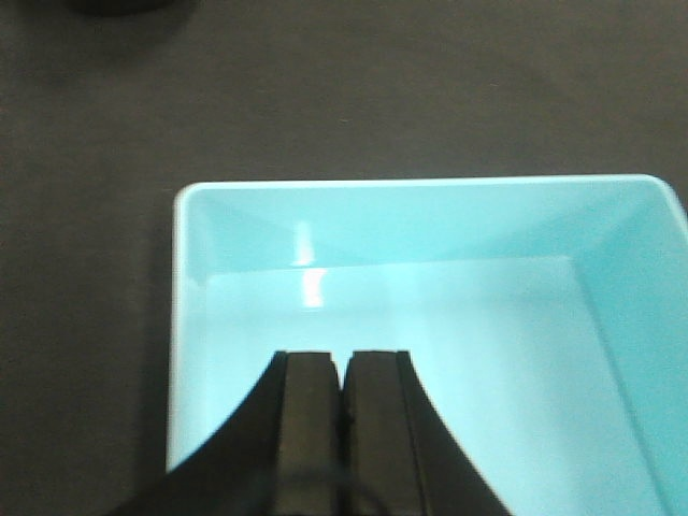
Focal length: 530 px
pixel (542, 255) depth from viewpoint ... 39.1 centimeters
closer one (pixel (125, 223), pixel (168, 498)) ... pixel (168, 498)
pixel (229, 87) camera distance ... 45.0 centimeters
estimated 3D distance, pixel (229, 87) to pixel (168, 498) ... 42.0 centimeters
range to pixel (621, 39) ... 55.6 centimeters
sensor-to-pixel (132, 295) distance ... 34.6 centimeters
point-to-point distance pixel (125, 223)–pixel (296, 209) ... 14.3 centimeters
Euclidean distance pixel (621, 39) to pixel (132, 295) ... 53.7 centimeters
